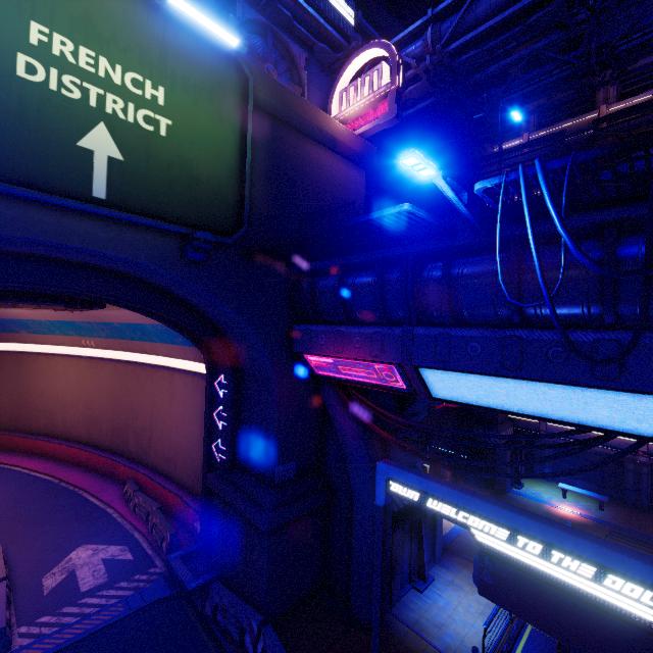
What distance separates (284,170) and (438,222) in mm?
7262

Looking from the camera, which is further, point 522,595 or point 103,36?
point 103,36

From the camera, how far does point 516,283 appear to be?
6793 millimetres

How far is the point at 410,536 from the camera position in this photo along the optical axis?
13.2 metres

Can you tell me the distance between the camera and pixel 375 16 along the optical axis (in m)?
27.4

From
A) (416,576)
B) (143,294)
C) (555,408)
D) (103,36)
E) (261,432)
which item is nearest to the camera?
(555,408)

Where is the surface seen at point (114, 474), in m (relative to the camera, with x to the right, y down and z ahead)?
(-13.84, 9.70, 21.34)

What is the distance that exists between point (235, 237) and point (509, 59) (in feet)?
44.3

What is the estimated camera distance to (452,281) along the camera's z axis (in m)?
7.94

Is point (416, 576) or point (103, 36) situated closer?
point (103, 36)

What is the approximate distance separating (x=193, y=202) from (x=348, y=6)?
1369 cm

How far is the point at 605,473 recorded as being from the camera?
21.5 metres

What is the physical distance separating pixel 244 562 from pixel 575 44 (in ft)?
135

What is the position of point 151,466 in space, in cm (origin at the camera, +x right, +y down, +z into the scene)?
(-1083, 868, 2020)

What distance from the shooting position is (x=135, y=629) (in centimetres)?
1112

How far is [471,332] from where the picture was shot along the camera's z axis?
7.43 m

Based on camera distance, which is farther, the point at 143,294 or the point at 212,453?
the point at 212,453

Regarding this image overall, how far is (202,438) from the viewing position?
16.8 metres

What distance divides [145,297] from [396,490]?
32.0 feet

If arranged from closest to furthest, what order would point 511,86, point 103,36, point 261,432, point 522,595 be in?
point 522,595 → point 103,36 → point 261,432 → point 511,86

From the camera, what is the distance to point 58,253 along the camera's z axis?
331 inches

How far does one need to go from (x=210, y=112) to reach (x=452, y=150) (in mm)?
19219

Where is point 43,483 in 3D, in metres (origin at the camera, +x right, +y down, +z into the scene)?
(-18.09, 10.01, 20.86)
